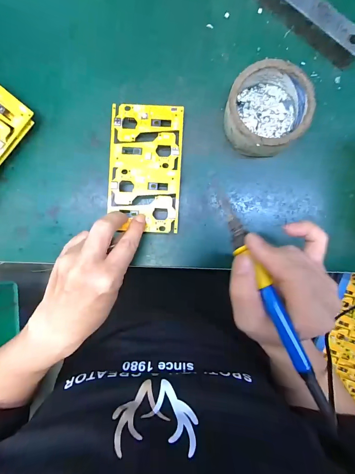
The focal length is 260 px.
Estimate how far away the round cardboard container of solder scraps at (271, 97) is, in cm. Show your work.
Edge pixels: (269, 58), (269, 157)
Actual size: about 10.7 cm
Size in pixels = 157 - 58 = 99 px
Depth = focal length * actual size / size in pixels = 260 * 10.7 / 99 = 28.1 cm
